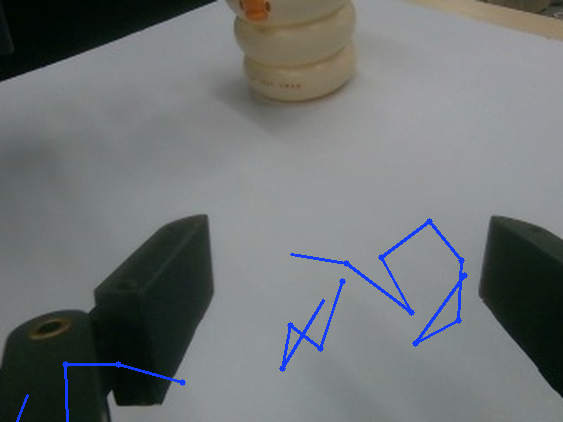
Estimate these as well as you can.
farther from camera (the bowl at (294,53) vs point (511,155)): bowl at (294,53)
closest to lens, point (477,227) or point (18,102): point (477,227)
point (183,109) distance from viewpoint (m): 0.352
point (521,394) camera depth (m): 0.154
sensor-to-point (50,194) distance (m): 0.299
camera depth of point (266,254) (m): 0.228
